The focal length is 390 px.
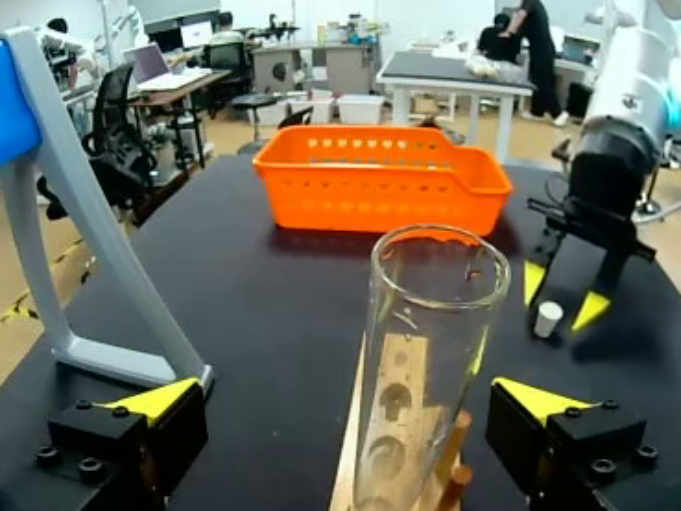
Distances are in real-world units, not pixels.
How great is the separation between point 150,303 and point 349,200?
25.9cm

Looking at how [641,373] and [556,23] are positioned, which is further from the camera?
[556,23]

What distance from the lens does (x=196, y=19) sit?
184.00 inches

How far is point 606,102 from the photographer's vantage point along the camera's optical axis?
0.292 meters

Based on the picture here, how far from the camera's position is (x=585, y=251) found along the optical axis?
41.5 cm

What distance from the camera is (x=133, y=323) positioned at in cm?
33.5

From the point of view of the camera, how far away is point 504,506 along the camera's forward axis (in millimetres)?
191

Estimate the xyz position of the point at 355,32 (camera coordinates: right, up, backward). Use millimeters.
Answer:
(144, 2222, -3453)

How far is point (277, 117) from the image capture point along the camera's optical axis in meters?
3.549

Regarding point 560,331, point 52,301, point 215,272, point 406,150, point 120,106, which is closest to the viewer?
point 52,301

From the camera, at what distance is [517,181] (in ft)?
1.908

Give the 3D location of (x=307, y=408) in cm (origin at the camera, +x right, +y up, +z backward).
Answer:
(-2.4, -11.0, -26.6)

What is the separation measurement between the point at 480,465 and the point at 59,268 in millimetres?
2214

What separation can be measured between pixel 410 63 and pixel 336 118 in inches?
69.50

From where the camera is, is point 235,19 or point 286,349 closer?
point 286,349

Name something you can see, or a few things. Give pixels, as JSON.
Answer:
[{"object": "clear test tube", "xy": [427, 369]}]

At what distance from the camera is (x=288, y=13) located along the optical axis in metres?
4.471
